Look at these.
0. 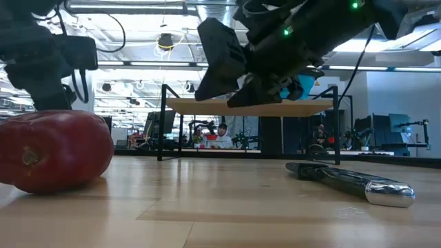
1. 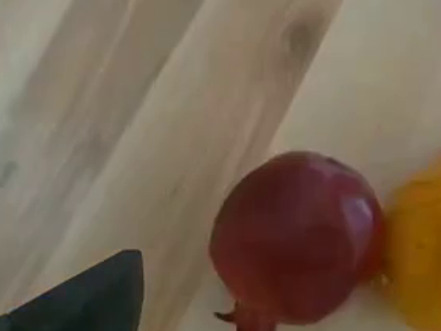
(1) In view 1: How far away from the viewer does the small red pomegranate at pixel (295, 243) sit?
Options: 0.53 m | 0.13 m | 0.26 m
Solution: 0.13 m
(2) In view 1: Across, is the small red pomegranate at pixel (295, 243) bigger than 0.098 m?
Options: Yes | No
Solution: No
